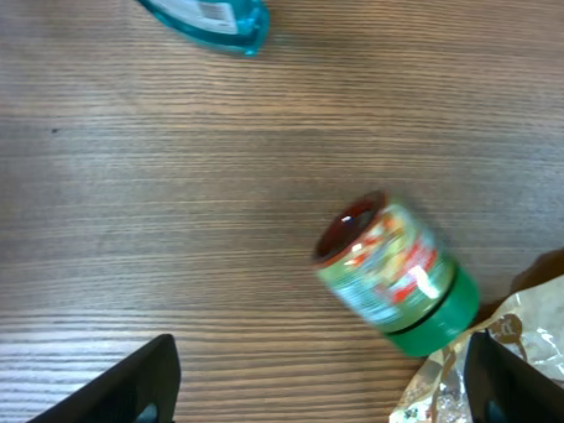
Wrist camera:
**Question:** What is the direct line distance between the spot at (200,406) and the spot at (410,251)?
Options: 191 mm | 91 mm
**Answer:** 191 mm

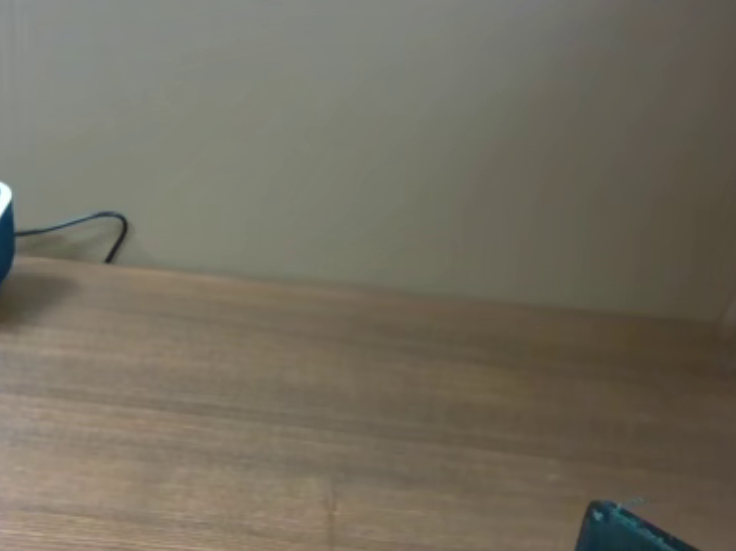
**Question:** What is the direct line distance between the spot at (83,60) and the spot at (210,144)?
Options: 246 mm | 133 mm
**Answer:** 133 mm

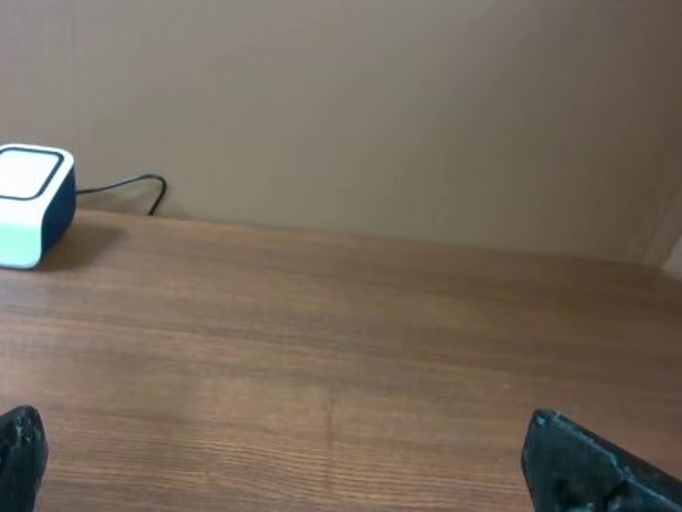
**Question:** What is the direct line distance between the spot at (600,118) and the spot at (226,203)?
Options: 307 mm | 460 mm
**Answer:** 460 mm

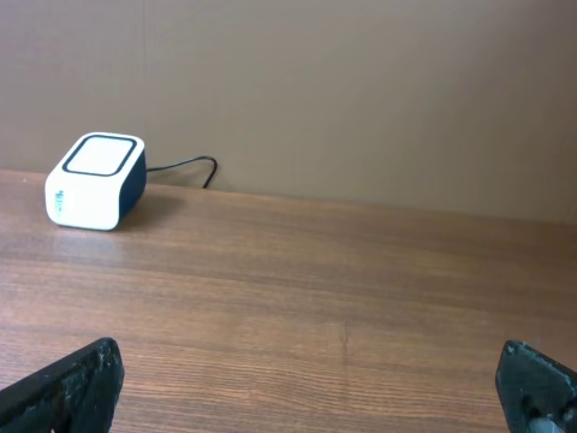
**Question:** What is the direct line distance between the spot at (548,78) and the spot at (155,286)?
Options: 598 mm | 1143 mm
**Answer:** 598 mm

